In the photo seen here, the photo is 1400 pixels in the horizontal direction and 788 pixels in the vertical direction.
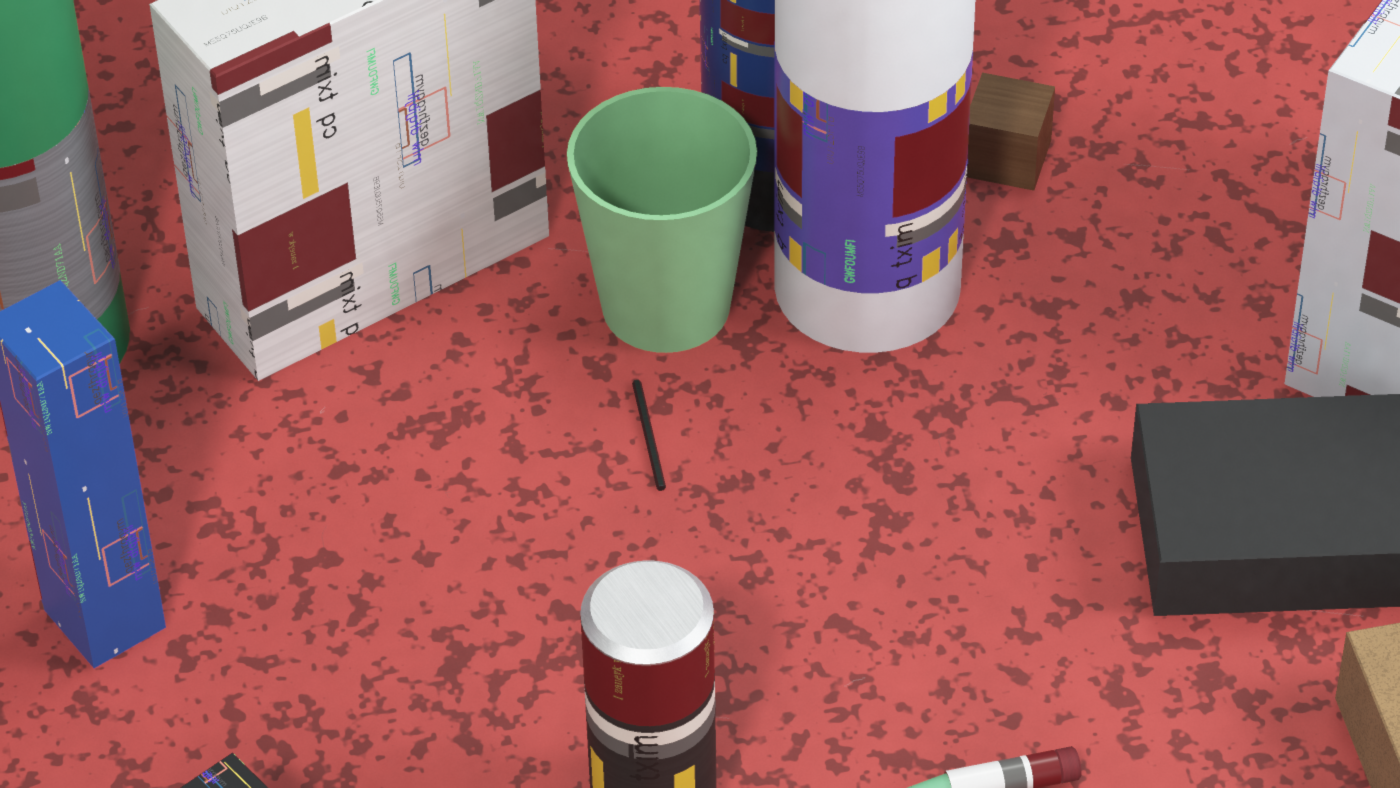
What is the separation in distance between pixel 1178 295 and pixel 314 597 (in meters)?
0.43

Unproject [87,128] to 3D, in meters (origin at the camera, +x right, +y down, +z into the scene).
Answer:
(-0.269, -0.117, 1.774)

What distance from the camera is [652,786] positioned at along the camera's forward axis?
1648 millimetres

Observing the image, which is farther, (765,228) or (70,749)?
(765,228)

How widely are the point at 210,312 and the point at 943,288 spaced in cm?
34.2

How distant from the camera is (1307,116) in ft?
6.48

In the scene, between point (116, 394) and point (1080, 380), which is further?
point (1080, 380)

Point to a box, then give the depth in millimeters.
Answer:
(77, 474), 1668 millimeters

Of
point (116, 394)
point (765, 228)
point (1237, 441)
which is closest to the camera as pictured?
point (116, 394)

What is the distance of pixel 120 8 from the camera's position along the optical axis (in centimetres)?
204.0

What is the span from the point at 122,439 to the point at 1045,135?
0.51 metres

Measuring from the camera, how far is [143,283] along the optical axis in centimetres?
191.1

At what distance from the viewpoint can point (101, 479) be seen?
5.510ft

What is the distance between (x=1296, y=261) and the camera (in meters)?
1.91

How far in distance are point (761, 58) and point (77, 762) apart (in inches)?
17.54

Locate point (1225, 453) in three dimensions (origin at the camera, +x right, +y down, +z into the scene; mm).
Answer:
(232, 26, 1779)

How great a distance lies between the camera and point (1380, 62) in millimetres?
1712

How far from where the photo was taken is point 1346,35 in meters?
2.02
